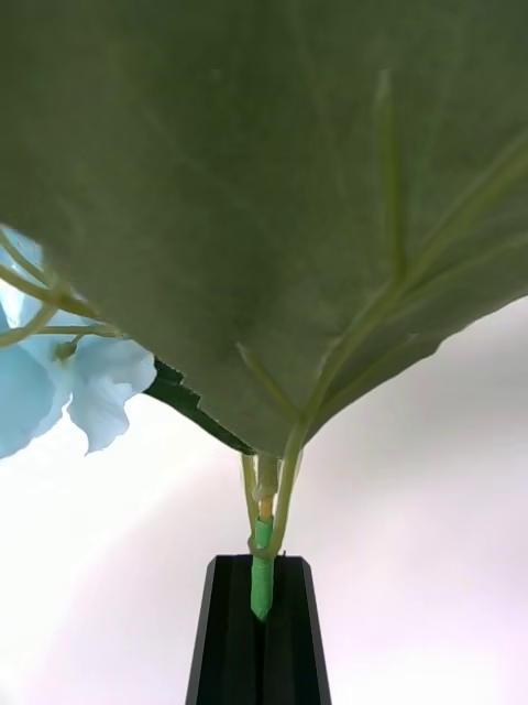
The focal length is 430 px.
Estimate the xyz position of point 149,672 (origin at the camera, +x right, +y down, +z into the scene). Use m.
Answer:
(-0.079, 0.223, 0.298)

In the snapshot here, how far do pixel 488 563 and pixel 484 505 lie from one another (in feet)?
0.124

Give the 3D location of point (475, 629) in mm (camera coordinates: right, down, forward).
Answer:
(140, 181, 278)

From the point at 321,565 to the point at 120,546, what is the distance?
14.2cm

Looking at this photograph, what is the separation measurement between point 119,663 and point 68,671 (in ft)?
0.125

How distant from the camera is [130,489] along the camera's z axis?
1.002 ft

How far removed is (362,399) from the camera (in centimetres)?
29.3

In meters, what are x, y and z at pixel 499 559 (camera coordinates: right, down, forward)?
(0.156, 0.135, 0.279)

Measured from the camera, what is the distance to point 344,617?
0.287 m

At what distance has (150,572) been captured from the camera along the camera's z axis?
30.1 cm

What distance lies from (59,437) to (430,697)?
30.7 centimetres

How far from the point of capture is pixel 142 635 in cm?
30.0

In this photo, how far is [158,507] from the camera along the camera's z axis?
303 millimetres

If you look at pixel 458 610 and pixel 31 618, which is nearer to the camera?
pixel 458 610

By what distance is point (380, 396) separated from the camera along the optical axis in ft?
0.957

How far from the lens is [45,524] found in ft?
1.018

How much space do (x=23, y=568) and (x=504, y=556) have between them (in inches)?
13.15

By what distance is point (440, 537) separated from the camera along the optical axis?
28.3cm

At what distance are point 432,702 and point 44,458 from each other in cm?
31.2
